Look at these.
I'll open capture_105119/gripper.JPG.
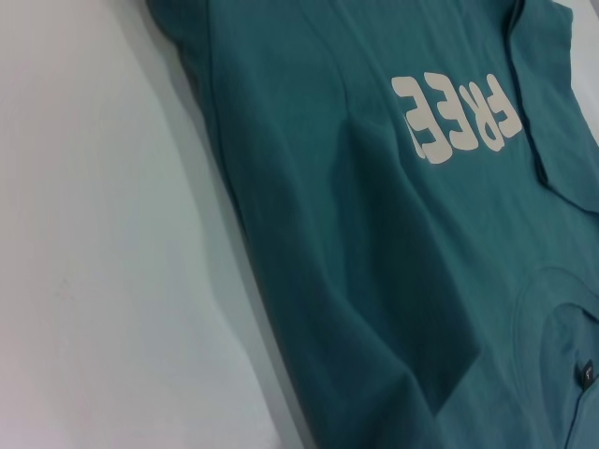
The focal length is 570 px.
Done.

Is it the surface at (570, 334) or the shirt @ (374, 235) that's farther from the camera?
the surface at (570, 334)

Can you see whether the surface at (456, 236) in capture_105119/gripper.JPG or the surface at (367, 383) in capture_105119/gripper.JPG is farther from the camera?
the surface at (456, 236) in capture_105119/gripper.JPG

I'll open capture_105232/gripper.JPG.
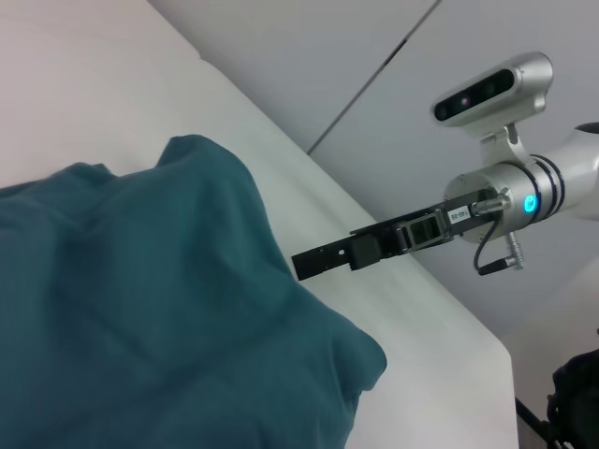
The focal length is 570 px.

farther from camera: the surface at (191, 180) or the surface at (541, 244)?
the surface at (541, 244)

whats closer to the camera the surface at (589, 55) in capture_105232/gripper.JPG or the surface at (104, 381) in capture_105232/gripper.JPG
the surface at (104, 381) in capture_105232/gripper.JPG

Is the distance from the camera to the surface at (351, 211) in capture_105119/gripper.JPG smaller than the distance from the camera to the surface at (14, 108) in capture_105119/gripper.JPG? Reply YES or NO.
NO

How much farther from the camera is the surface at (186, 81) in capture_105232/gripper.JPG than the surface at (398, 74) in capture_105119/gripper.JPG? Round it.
14 inches

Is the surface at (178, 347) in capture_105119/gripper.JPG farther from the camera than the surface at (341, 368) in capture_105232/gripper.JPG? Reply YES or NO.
NO

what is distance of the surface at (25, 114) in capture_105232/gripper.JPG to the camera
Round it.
15 inches

